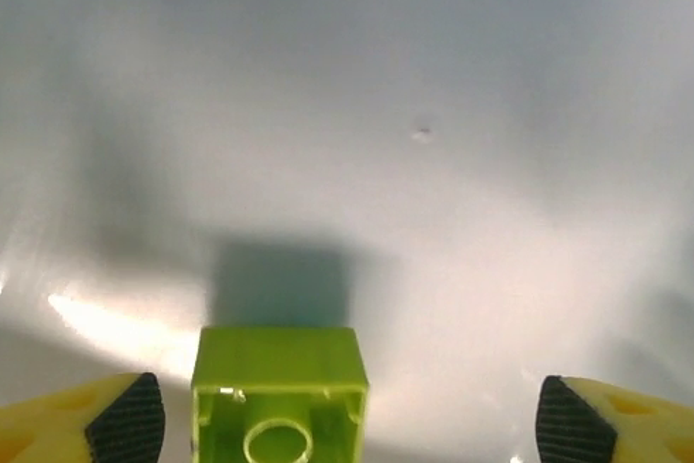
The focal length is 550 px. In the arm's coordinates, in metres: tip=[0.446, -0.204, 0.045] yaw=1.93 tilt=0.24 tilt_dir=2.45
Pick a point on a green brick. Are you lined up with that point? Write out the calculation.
Green brick: pixel (277, 392)
Where the gripper would land: (340, 373)
Gap right in the picture ≈ -0.011 m
Gap up in the picture ≈ -0.003 m
Picture right, in the arm's axes = (cos(yaw), sin(yaw)) = (cos(1.93), sin(1.93)) = (-0.352, 0.936)
Picture up, in the arm's axes = (-sin(yaw), cos(yaw)) = (-0.936, -0.352)
Move = gap right × picture right + gap up × picture up = -0.011 × (-0.352, 0.936) + (-0.003) × (-0.936, -0.352) = (0.007, -0.009) m
Target = tip + move = (0.446, -0.204) + (0.007, -0.009) = (0.453, -0.213) m
Length of the move = √(0.007² + (-0.009)²) = 0.011 m
Lined up (within 0.02 m)? 0.011 < 0.02, so yes
